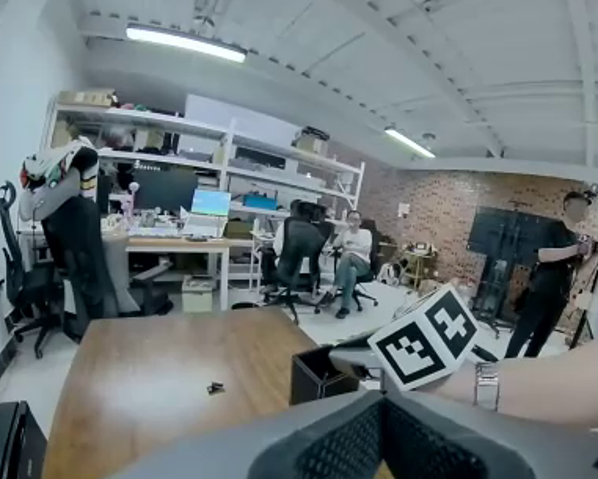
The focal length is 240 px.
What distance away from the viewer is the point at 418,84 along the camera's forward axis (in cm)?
252.5

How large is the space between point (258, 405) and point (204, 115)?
5045 mm

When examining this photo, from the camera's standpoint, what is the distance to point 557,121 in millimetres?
1708

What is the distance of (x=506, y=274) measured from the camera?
245.3 centimetres

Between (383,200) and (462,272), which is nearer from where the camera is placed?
(462,272)

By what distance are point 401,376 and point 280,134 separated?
17.648 feet

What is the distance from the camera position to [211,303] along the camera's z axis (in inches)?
96.36

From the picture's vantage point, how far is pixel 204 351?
0.575 m

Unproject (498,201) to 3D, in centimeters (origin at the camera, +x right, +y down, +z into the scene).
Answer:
(320.7, -78.5, 304.6)

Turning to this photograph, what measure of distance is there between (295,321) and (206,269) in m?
1.387

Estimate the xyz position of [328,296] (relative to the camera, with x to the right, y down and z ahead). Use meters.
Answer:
(0.313, 0.623, 2.584)

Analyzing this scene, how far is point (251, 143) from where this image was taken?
10.383 ft

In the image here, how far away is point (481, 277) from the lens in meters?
3.076

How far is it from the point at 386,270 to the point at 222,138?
11.082 feet

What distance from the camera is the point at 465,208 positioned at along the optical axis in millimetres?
3564

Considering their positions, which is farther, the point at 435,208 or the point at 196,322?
the point at 435,208

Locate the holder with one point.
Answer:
(320, 371)

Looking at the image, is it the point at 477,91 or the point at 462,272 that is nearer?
the point at 477,91
